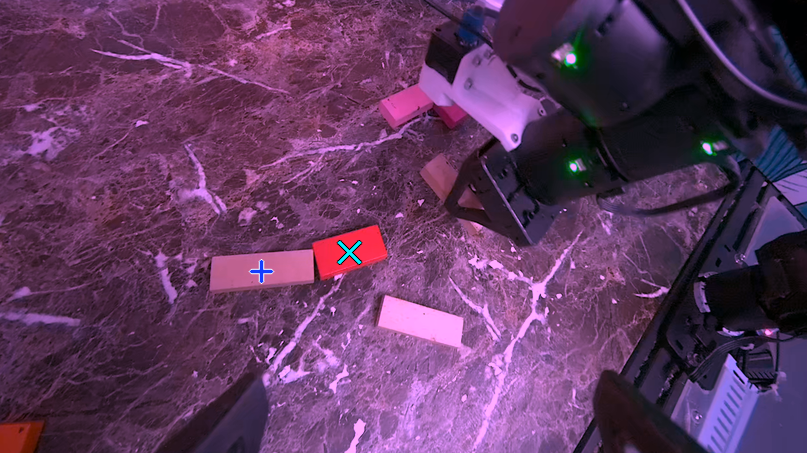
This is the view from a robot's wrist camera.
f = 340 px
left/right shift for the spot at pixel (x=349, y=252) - 67 mm to the left
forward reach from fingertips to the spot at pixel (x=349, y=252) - 182 mm
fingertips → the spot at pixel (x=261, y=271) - 218 mm
